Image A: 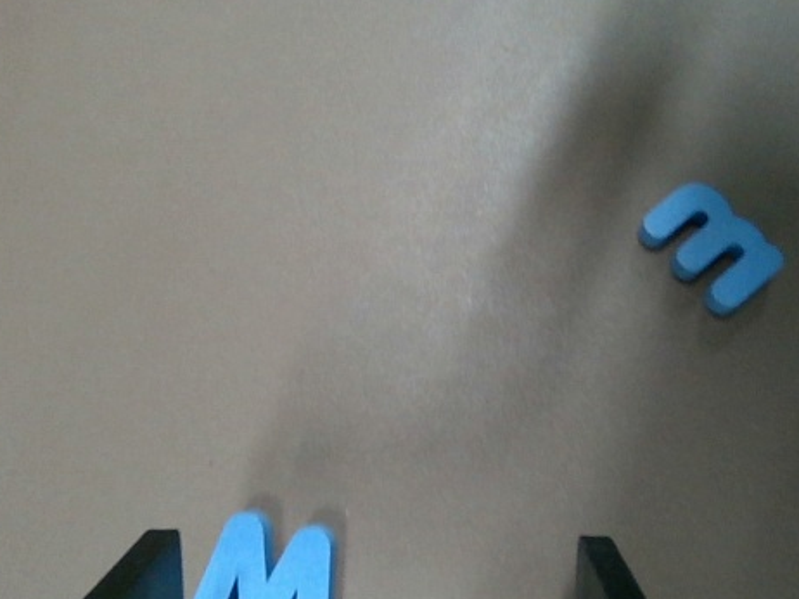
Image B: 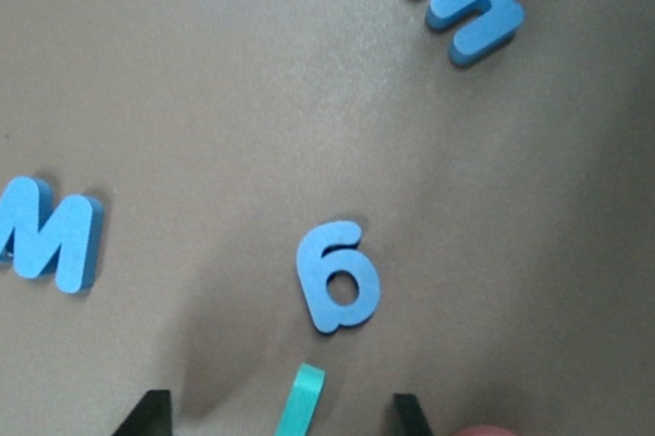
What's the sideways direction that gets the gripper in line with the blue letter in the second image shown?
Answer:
Left.
